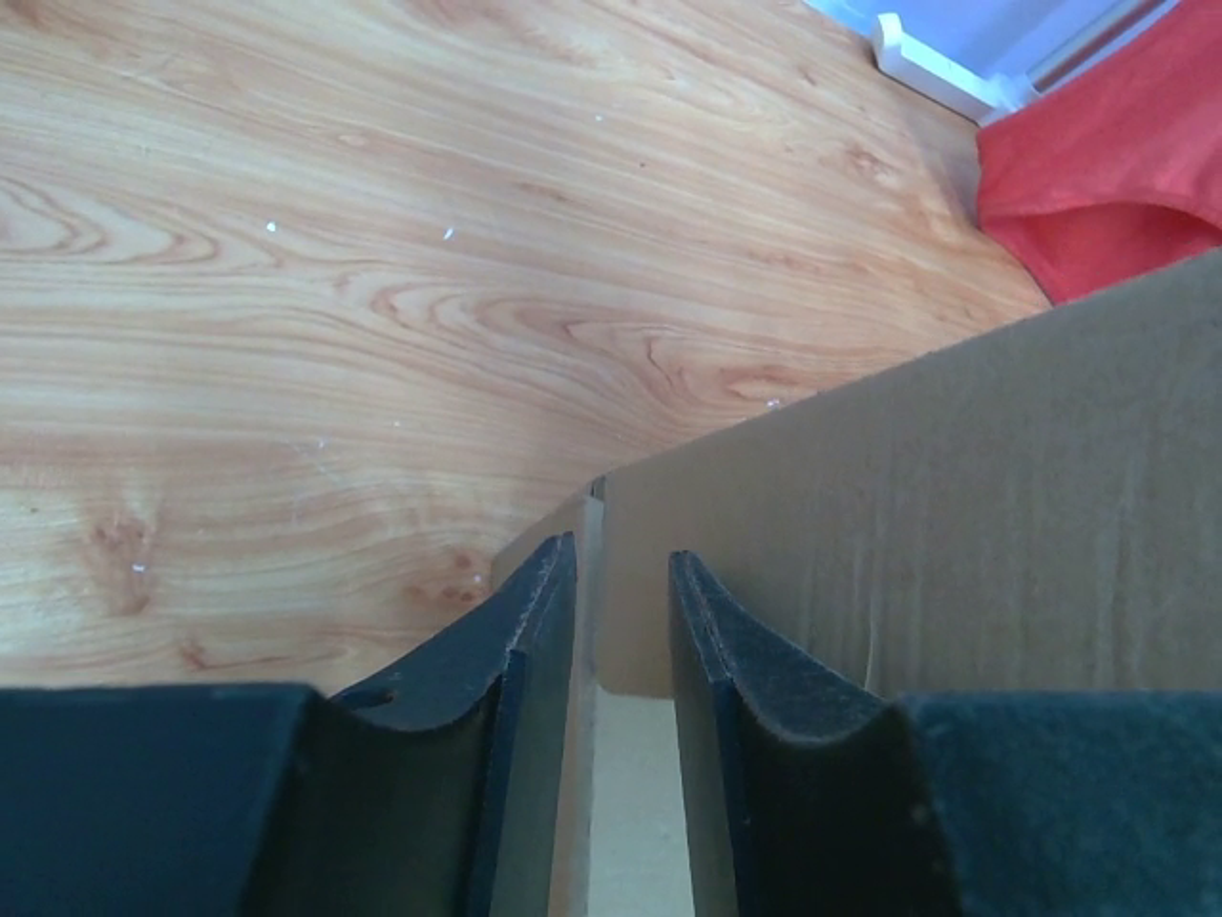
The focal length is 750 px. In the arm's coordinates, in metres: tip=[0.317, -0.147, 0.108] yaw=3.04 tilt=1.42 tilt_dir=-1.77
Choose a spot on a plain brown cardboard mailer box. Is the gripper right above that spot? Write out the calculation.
Plain brown cardboard mailer box: pixel (990, 514)
Going straight down, the gripper lands at: (445, 664)
Offset right in the image: about 0.012 m
Offset up in the image: about -0.016 m (measured parallel to the ground, though from here the point appears above the landing spot)
Image right, in the arm's axes = (cos(yaw), sin(yaw)) = (cos(3.04), sin(3.04)) = (-0.995, 0.101)
Image up, in the arm's axes = (-sin(yaw), cos(yaw)) = (-0.101, -0.995)
Move = offset right * image right + offset up * image up = 0.012 * (-0.995, 0.101) + (-0.016) * (-0.101, -0.995) = (-0.010, 0.017) m
Goal = tip + move = (0.317, -0.147) + (-0.010, 0.017) = (0.307, -0.130) m
Length of the move = sqrt((-0.010)^2 + 0.017^2) = 0.01972 m
Lined up (within 0.02 m)? 0.01972 < 0.02, so yes
